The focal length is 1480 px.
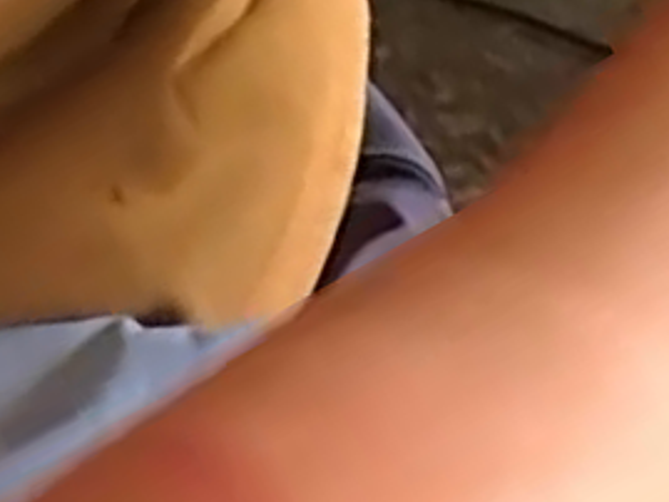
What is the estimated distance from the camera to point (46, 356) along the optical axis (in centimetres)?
24.8

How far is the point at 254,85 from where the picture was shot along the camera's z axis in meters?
0.31

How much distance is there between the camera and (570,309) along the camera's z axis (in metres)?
0.12

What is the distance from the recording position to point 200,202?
28.5cm

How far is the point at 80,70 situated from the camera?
26.2 centimetres

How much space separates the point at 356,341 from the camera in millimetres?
119

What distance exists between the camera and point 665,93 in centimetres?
13.7

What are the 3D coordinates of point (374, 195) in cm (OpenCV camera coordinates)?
(0.9, -1.3, 36.0)

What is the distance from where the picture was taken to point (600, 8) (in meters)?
1.18

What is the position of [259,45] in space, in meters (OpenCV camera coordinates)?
(-0.016, -0.043, 0.315)

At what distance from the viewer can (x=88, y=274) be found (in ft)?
0.84

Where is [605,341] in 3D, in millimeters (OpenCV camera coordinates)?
(21, 7, 120)
